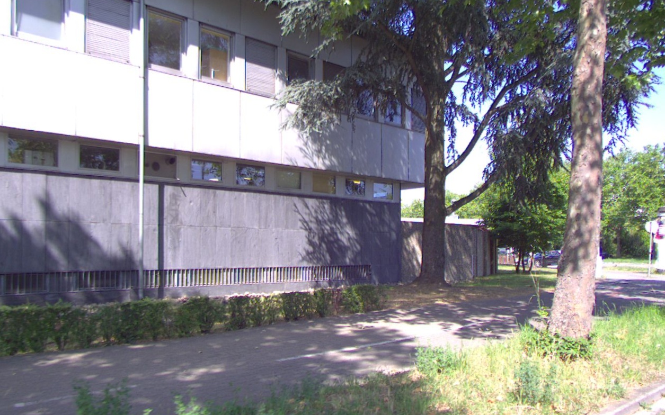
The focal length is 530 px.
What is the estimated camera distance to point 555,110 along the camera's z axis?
49.4 ft

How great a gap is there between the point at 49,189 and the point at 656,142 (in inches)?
3274

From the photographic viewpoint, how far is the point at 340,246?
59.0 ft

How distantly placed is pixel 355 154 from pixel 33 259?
10399mm

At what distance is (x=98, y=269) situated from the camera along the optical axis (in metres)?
12.3

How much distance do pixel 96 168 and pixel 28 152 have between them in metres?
1.50

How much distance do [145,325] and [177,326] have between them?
0.52 meters

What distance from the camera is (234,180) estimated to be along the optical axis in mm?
15211

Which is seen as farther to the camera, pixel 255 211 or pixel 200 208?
pixel 255 211

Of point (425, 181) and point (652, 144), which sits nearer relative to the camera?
point (425, 181)

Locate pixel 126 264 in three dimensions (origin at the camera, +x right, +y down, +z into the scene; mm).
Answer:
(-5168, 1368, 12763)

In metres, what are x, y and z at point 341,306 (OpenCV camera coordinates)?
(0.19, 2.12, 11.67)

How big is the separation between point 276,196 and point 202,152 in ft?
9.96

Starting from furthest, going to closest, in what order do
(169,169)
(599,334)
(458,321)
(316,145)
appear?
1. (316,145)
2. (169,169)
3. (458,321)
4. (599,334)

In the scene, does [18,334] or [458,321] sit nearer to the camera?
[18,334]

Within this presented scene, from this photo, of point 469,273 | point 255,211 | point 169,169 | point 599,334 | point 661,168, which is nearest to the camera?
point 599,334

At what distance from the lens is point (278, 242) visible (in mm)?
16160

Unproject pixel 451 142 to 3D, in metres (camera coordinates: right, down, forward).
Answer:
(3.05, -1.62, 14.02)

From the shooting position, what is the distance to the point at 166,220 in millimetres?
13568

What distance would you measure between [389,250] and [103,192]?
10.7m

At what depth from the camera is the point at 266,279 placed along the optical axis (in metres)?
15.8

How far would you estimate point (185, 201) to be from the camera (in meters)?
14.0

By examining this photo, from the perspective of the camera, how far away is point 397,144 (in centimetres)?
1947
